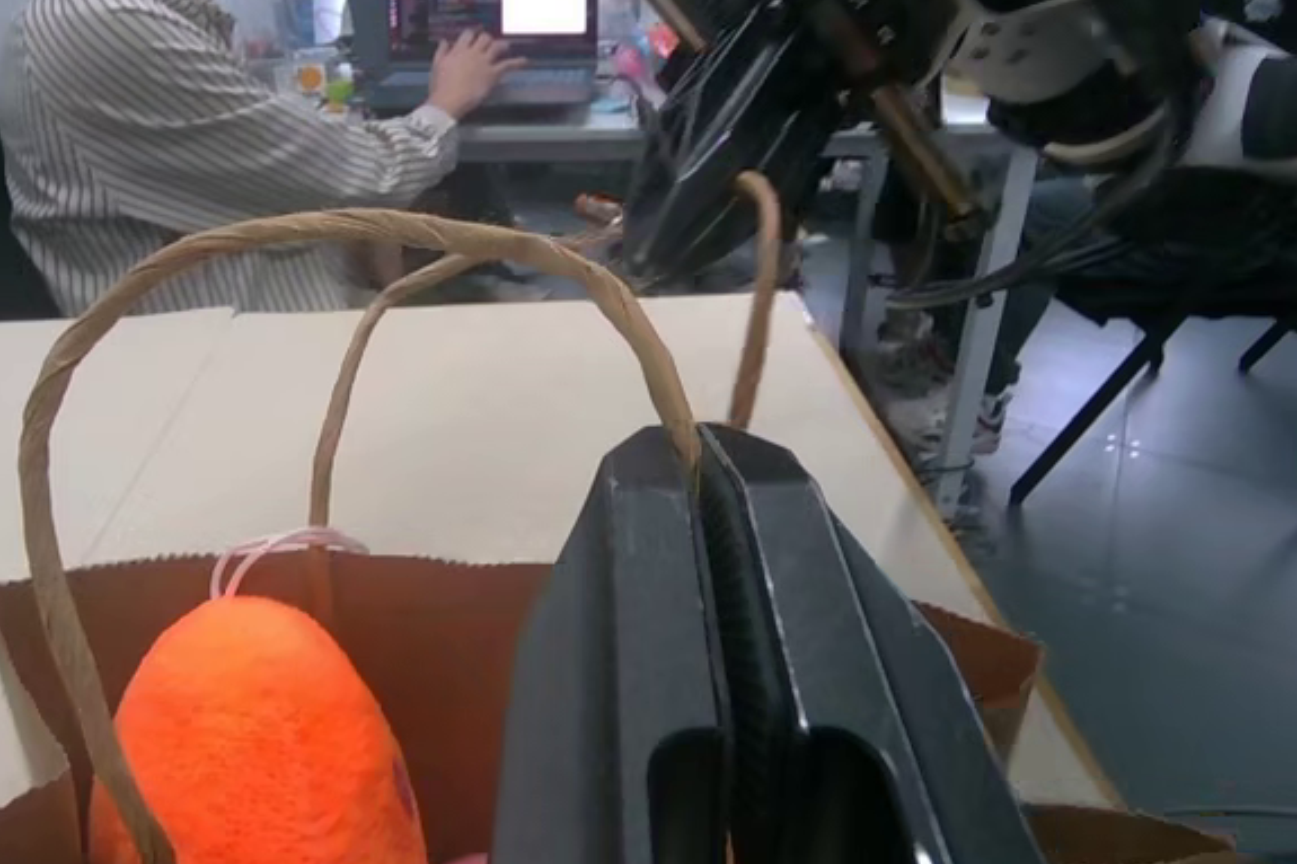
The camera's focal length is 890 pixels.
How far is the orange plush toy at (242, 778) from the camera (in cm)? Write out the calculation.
True size ≈ 4.4 cm
Endpoints: (155, 812), (387, 723)
Size in the image = sqrt((387 - 155)^2 + (812 - 723)^2) = 248 px
Distance = focal length * true size / size in the image = 890 * 4.4 / 248 = 15.8 cm
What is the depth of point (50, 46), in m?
0.801
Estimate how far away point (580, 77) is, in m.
1.109
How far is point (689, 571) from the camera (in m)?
0.068
